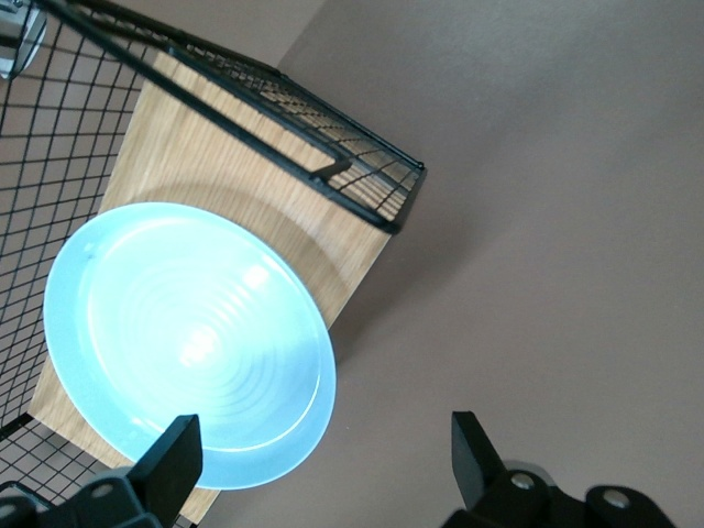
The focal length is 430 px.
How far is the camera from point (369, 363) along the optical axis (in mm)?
427

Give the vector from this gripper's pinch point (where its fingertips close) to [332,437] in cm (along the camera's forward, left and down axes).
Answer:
(30.0, 1.3, 12.8)

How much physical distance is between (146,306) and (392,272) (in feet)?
0.692

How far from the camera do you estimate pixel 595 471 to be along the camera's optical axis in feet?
1.355

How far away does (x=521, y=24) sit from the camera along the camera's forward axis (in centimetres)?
31.4

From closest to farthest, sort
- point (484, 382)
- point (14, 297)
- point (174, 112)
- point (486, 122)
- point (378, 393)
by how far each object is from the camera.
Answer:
point (174, 112)
point (486, 122)
point (484, 382)
point (378, 393)
point (14, 297)

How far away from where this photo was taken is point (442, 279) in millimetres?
385

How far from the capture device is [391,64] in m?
0.339

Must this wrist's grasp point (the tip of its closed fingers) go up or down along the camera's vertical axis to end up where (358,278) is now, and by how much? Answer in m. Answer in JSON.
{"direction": "up", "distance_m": 0.053}

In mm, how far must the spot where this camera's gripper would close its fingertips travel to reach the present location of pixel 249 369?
108

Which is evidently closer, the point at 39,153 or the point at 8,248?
the point at 39,153

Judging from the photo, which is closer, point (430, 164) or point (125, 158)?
point (125, 158)

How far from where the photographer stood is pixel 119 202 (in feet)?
0.801

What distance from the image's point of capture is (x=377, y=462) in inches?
18.20

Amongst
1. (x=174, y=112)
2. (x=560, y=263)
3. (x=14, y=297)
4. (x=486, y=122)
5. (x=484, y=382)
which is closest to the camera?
(x=174, y=112)

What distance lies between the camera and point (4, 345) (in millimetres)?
520

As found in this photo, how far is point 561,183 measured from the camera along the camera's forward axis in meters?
0.341

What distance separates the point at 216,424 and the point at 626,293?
33.9 cm

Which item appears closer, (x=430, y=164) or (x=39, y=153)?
(x=430, y=164)

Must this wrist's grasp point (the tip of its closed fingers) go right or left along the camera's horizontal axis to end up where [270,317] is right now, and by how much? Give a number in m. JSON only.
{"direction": "left", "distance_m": 0.037}

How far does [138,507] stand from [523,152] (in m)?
0.339

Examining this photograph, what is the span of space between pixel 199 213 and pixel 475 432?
0.165 m

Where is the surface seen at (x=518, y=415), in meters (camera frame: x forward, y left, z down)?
(0.411, -0.159, 0.145)

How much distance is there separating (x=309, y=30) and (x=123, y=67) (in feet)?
0.595

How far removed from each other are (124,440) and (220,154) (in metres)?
0.199

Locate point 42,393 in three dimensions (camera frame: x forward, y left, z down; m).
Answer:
(0.308, 0.228, 0.093)

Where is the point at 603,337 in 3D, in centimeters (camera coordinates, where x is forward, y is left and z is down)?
(37.2, -21.9, 6.3)
